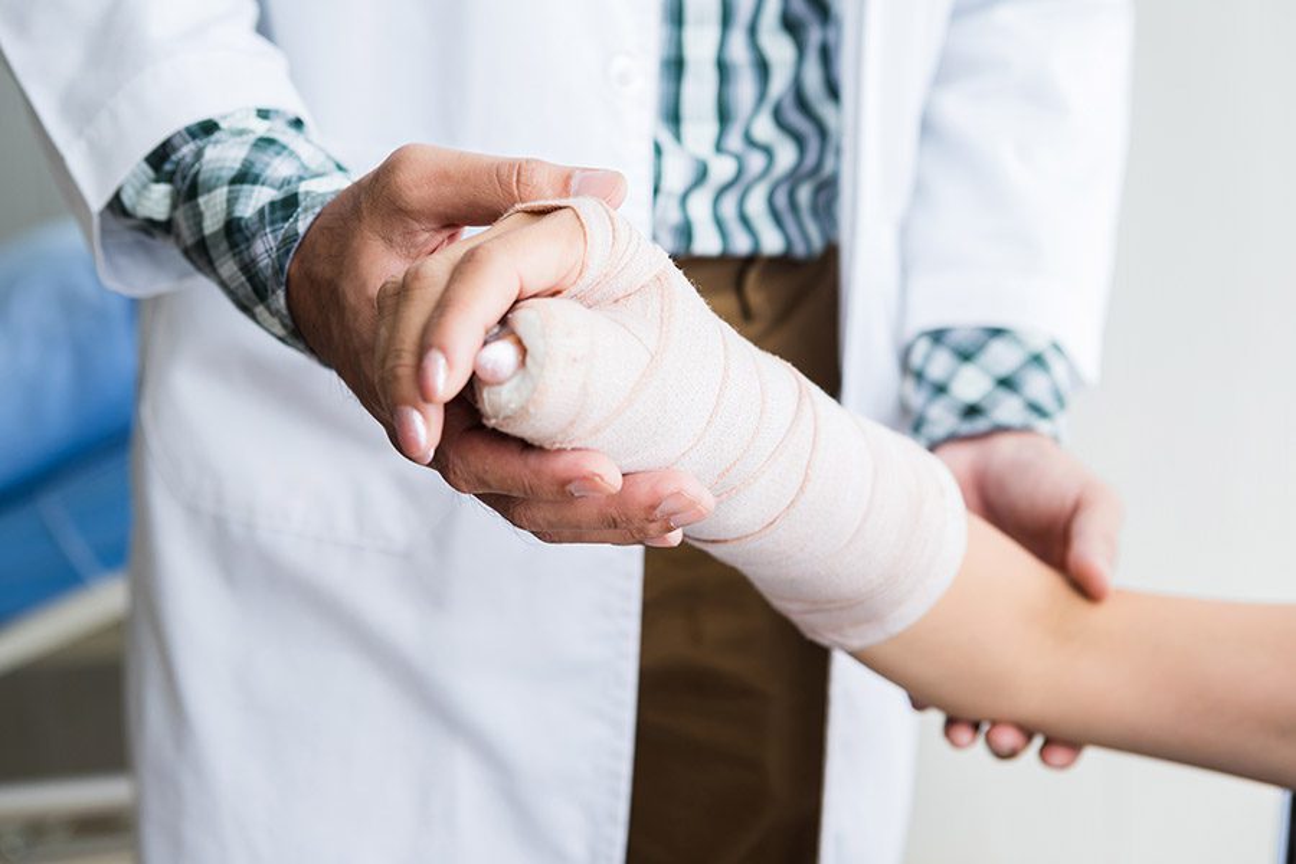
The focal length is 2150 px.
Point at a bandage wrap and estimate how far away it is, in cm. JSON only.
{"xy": [732, 437], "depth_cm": 73.1}
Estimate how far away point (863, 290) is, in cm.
97.3
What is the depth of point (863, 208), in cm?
96.5
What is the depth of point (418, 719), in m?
0.920
